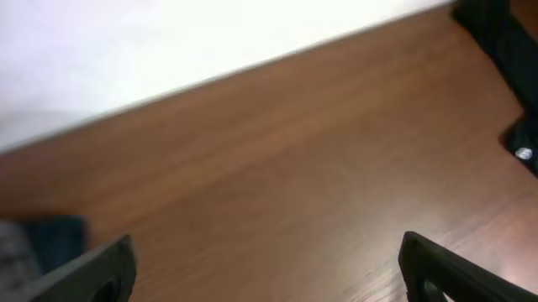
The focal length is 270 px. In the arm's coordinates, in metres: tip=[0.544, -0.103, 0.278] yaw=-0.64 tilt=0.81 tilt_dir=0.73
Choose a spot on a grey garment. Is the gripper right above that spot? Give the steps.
Grey garment: pixel (19, 267)
Going straight down, the gripper lands at: (223, 245)
Error right in the image: about -0.198 m
Error up in the image: about -0.023 m
Image right, in the arm's axes = (cos(yaw), sin(yaw)) = (cos(-0.64), sin(-0.64)) = (0.802, -0.597)
Image up, in the arm's axes = (-sin(yaw), cos(yaw)) = (0.597, 0.802)
Move = error right * image right + error up * image up = -0.198 * (0.802, -0.597) + (-0.023) * (0.597, 0.802) = (-0.173, 0.100) m
Goal = tip + move = (0.544, -0.103) + (-0.173, 0.100) = (0.371, -0.003) m
Length of the move = sqrt((-0.173)^2 + 0.100^2) = 0.200 m
Lined up (within 0.02 m)? 0.200 >= 0.02, so no
